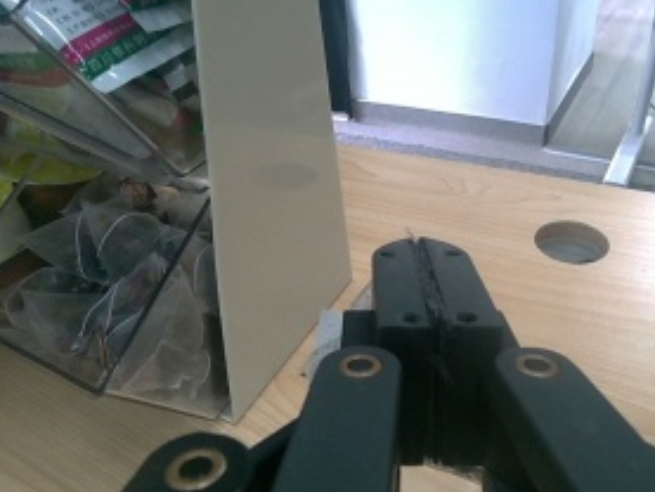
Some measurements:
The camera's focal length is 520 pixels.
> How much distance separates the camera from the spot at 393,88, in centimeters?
193 cm
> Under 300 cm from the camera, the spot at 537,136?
yes
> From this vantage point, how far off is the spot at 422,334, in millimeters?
80 mm
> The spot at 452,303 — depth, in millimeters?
84 mm
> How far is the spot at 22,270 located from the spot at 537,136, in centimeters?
170 cm
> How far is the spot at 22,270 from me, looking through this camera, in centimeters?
30 cm
